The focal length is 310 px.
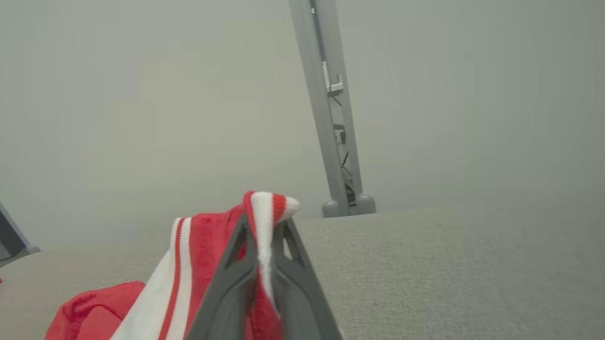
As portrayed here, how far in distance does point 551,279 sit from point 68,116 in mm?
896

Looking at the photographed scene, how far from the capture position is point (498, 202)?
1.272 ft

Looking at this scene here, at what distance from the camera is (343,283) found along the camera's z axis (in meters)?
0.296

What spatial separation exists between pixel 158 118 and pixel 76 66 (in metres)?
0.211

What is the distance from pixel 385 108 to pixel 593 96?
333mm

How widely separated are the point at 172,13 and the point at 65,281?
504 millimetres

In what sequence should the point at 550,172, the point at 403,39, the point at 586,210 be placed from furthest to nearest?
the point at 550,172
the point at 403,39
the point at 586,210

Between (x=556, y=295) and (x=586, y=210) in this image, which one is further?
(x=586, y=210)

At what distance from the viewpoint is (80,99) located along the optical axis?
2.196ft

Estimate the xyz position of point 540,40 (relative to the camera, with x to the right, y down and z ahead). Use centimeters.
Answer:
(37.8, -20.5, 55.2)

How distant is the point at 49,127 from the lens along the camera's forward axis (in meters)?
0.704

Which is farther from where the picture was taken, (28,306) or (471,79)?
(471,79)

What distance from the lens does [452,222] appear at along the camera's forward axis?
364mm

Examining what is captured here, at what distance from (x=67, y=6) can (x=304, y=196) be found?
0.632 m

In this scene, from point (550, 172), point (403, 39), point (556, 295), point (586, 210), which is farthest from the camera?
point (550, 172)

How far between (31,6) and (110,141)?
0.315 metres

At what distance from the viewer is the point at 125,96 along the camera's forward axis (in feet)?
2.162

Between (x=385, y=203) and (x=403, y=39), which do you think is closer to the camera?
(x=403, y=39)

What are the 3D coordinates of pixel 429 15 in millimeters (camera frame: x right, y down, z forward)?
(205, -253, 557)

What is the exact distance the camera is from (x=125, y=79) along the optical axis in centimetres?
64.4

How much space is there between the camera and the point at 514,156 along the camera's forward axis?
2.076ft

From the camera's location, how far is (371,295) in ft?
0.901

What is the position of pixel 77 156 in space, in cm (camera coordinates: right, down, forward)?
(-57.3, -3.6, 73.1)
